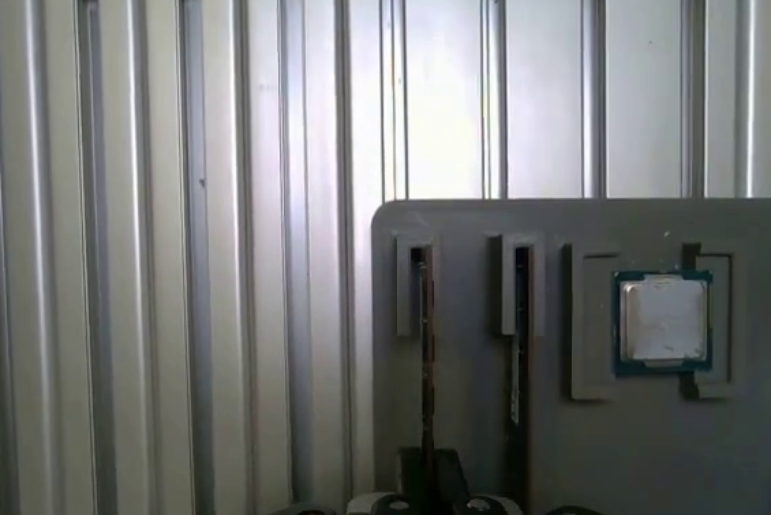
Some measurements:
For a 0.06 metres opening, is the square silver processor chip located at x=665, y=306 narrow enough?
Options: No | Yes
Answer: Yes
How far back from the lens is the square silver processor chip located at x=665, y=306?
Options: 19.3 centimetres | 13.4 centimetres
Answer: 19.3 centimetres
